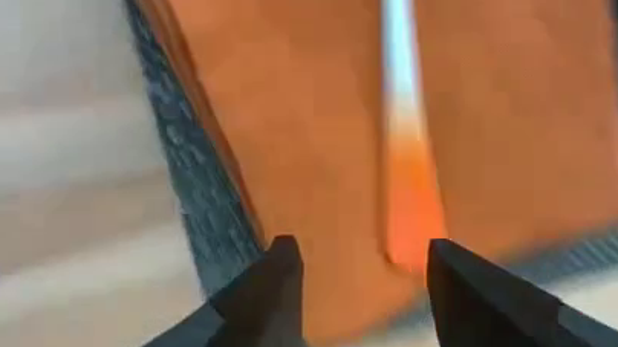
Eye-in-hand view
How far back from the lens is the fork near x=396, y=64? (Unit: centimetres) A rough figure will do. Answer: 14 cm.
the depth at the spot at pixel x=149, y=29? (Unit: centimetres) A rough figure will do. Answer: 13 cm.
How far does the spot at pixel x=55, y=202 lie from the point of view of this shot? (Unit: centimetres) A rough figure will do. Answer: 15 cm.
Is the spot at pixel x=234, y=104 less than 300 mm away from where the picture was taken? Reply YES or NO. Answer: YES.
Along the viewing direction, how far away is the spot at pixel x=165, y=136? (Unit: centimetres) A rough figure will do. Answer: 14 cm.
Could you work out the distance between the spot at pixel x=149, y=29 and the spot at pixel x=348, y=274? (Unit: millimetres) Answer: 96 mm.
